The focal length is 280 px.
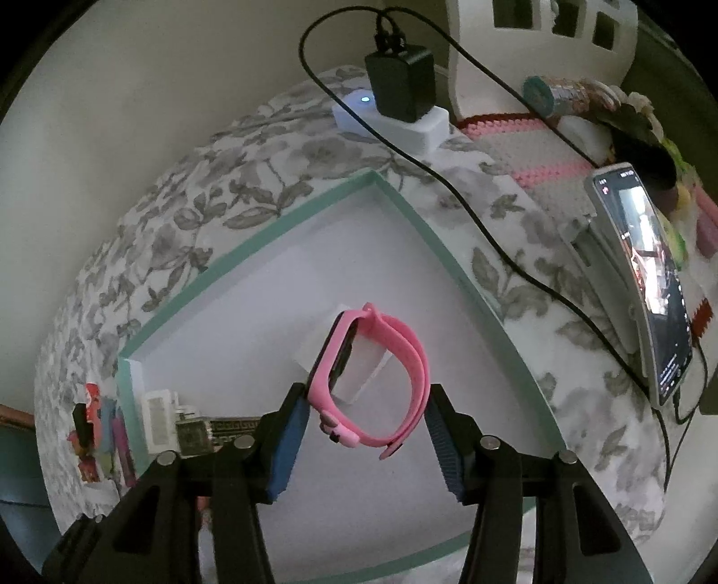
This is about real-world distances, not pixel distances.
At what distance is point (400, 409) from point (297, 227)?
0.471 feet

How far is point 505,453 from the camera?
68 millimetres

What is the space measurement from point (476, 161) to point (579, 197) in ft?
0.340

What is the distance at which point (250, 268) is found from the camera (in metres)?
0.202

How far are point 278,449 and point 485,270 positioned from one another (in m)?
0.158

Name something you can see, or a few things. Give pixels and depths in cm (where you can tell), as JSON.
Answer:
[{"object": "black cable", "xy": [494, 243]}, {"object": "lit phone", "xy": [646, 288]}, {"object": "charger", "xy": [402, 81], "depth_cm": 15.0}, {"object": "pink watch", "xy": [375, 382]}]

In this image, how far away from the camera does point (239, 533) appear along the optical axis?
0.138 feet

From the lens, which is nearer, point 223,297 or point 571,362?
point 571,362

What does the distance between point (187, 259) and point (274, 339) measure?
0.150m

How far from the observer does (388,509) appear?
13.6cm

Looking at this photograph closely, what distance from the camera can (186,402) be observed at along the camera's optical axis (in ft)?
0.613

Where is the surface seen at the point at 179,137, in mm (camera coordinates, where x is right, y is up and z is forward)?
(-320, 310, 324)

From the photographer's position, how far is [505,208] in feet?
0.587

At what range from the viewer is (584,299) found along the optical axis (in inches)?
5.74

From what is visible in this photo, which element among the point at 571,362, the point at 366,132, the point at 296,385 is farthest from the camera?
the point at 366,132

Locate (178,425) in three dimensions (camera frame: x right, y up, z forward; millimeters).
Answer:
(-80, -47, 93)

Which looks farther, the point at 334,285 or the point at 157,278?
the point at 157,278

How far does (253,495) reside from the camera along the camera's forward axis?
0.061 metres
